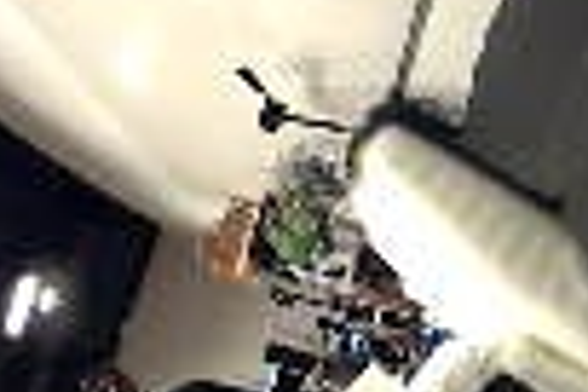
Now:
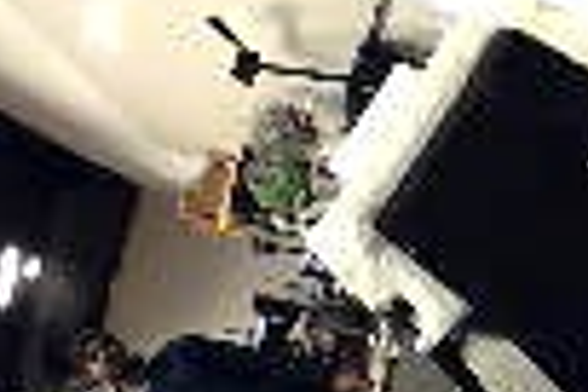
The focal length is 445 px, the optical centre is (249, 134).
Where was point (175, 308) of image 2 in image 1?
[188, 351]
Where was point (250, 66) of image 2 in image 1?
[276, 117]
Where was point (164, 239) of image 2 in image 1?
[181, 282]
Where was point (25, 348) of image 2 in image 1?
[33, 380]
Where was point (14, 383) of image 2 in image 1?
out of view
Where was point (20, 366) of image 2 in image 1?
out of view
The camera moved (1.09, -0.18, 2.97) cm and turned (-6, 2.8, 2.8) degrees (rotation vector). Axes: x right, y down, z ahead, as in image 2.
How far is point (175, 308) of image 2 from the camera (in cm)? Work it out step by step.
Same point in image 1: (188, 351)
Lens distortion: too large to triangulate
Estimated depth ≈ 614.7 cm
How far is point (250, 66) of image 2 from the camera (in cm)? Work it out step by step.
Same point in image 1: (276, 117)
Lens distortion: small
Without the rotation = (276, 117) rotated by (6, -2.8, -2.8) degrees = (252, 69)
Disparity in y = 69 - 66 = 3 px, too small to triangulate
Estimated depth ≈ 126.5 cm
